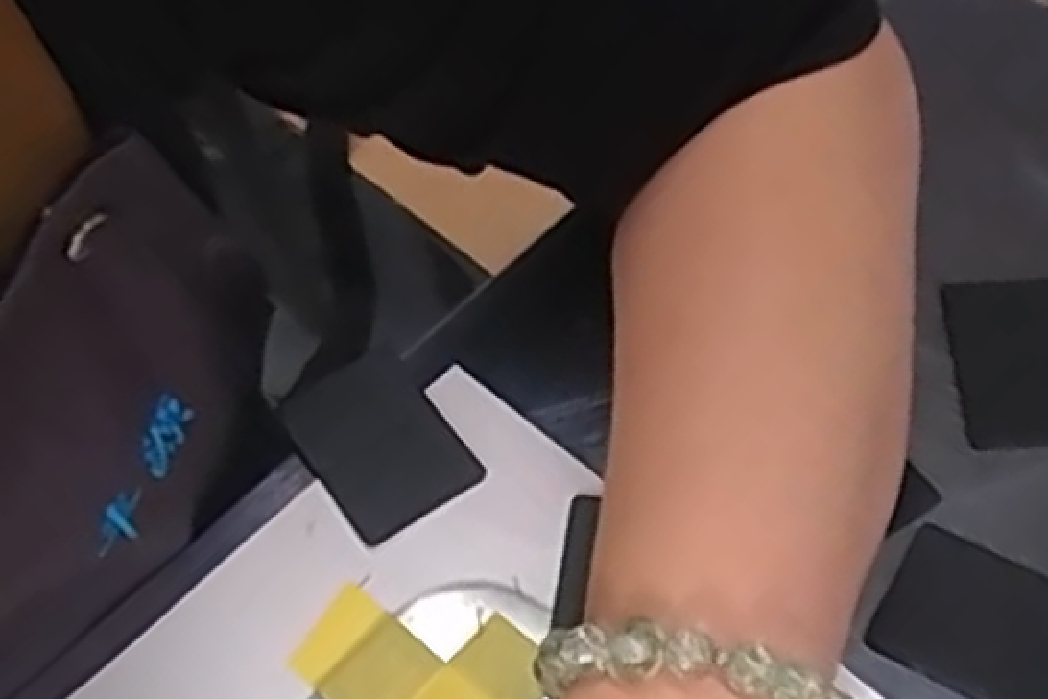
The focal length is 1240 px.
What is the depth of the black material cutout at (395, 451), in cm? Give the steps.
Opposite edges: (324, 376), (427, 513)
Real size ≈ 4.5 cm
Size in pixels = √((427 - 324)² + (513 - 376)²) = 171 px
Distance = focal length · real size / size in pixels = 1240 · 4.5 / 171 = 32.6 cm
